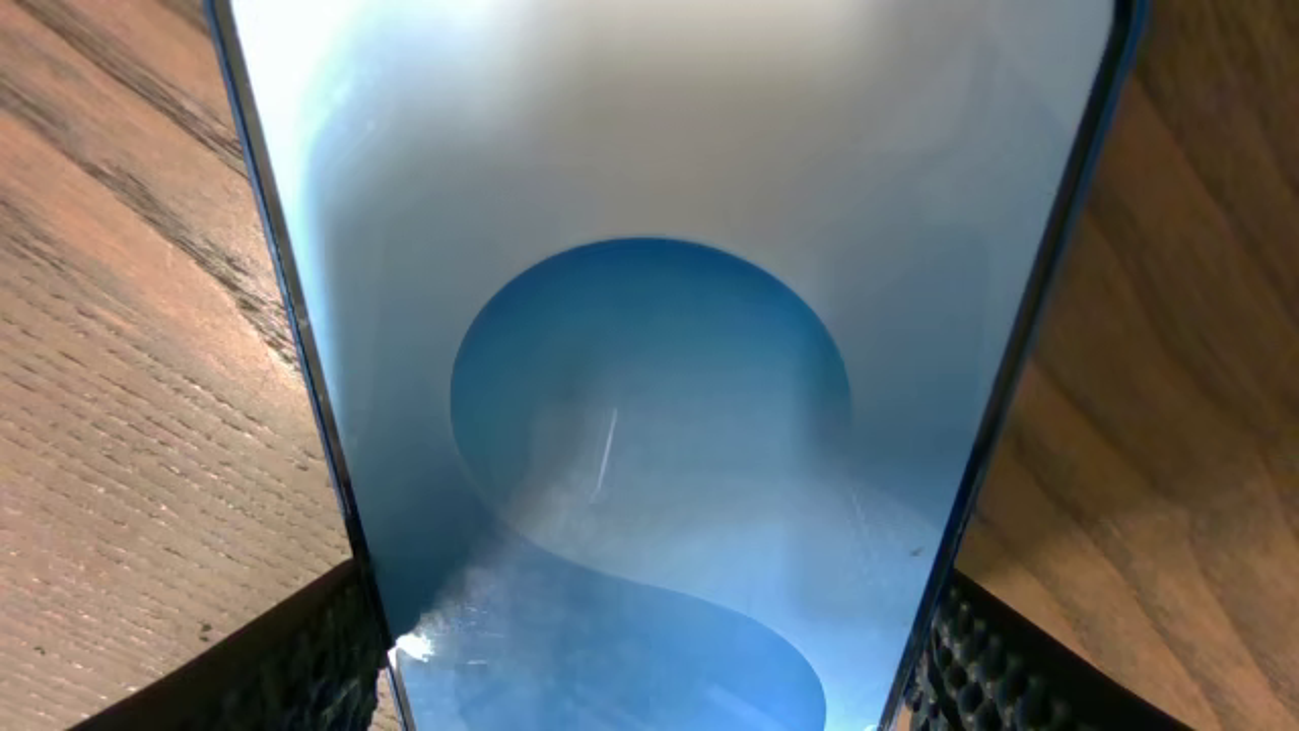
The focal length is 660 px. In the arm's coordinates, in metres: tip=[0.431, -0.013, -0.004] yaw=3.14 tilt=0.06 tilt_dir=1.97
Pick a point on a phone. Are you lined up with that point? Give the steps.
Phone: at (670, 224)
Spot straight below the gripper: (647, 599)
Gap right in the image: about 0.002 m
Gap up in the image: about 0.057 m
Image right, in the arm's axes = (cos(yaw), sin(yaw)) = (cos(3.14), sin(3.14)) = (-1.000, 0.002)
Image up, in the arm's axes = (-sin(yaw), cos(yaw)) = (-0.002, -1.000)
Move = gap right * image right + gap up * image up = 0.002 * (-1.000, 0.002) + 0.057 * (-0.002, -1.000) = (-0.002, -0.057) m
New position = tip + move = (0.431, -0.013) + (-0.002, -0.057) = (0.429, -0.070) m
Length of the move = sqrt((-0.002)^2 + (-0.057)^2) = 0.057 m
Lined up (within 0.02 m)? 0.057 >= 0.02, so no
